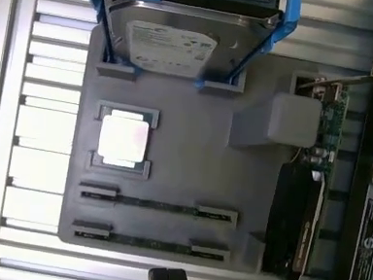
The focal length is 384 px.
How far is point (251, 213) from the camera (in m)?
0.359
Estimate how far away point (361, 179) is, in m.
0.353
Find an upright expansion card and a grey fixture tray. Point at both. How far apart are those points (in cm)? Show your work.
Upright expansion card: at (309, 179), depth ~ 29.0 cm
Grey fixture tray: at (217, 158), depth ~ 35.9 cm
Difference in the image plane ~ 5.9 cm
Depth difference = 35.9 - 29.0 = 6.9 cm
Total distance = sqrt(difference in the image plane**2 + depth difference**2) = sqrt(5.9**2 + 6.9**2) = 9.1 cm
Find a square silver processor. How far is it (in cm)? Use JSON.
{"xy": [122, 137], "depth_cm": 34.6}
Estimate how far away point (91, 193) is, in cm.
34.2
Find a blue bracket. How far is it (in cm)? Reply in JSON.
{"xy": [291, 16], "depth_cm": 19.9}
